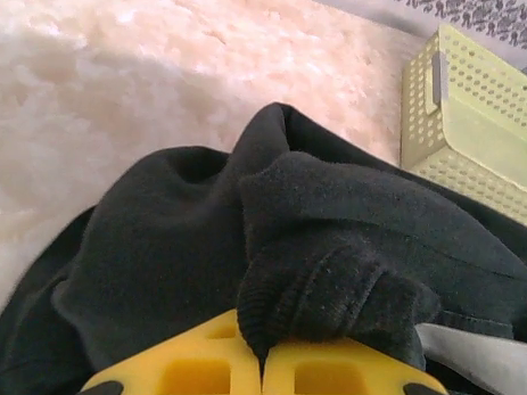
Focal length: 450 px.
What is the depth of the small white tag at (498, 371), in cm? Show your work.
Real size ≈ 1.4 cm
Endpoints: (489, 391), (513, 340)
Size in the image = √((513 − 489)² + (391 − 340)²) = 56 px
Depth = focal length × real size / size in the image = 450 × 1.4 / 56 = 11.2 cm
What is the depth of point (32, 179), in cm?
34.0
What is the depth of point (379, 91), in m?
0.589
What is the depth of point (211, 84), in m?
0.462
